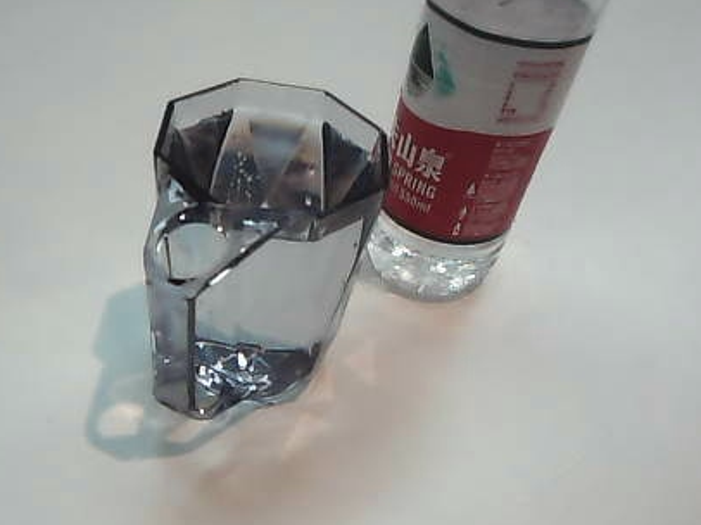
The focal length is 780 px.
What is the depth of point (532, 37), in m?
0.279
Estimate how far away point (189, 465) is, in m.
0.298
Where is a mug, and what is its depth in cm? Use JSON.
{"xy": [258, 247], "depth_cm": 24.8}
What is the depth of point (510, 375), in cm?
34.9
